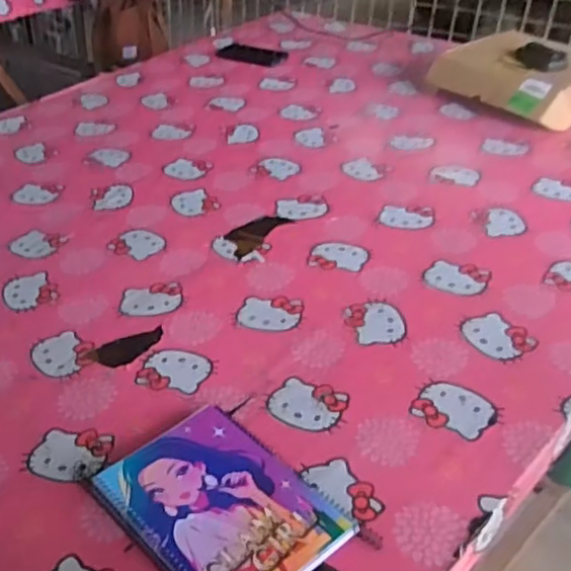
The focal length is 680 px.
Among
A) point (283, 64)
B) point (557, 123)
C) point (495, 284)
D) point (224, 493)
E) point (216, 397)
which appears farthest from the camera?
point (283, 64)

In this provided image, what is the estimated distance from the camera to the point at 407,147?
133.6 cm

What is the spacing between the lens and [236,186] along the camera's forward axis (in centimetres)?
118.1

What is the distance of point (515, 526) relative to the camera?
1388 millimetres

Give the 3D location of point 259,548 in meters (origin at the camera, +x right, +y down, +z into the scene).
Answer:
(-0.021, 0.226, 0.560)

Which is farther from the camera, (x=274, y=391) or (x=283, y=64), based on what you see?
(x=283, y=64)

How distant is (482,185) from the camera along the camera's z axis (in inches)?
47.10

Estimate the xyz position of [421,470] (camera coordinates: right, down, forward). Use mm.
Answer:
(134, 185, 679)

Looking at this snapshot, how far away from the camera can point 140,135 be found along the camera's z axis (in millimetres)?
1361

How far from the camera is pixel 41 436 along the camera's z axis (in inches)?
26.98

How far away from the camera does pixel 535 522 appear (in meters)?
1.416

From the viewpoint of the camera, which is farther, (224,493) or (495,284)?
(495,284)

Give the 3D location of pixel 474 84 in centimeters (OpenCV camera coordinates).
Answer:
(36.2, -38.6, 146.0)

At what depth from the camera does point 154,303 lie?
890 mm

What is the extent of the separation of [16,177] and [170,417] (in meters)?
0.690

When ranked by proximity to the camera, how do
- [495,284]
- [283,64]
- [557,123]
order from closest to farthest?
[495,284]
[557,123]
[283,64]

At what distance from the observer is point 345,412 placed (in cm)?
73.6

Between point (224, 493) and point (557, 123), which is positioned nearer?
point (224, 493)

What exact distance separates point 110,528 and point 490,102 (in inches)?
44.97

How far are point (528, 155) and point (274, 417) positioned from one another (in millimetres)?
803

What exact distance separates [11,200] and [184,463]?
0.698m

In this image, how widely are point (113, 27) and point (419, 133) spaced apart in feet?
5.219

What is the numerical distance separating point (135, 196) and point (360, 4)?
1162 mm
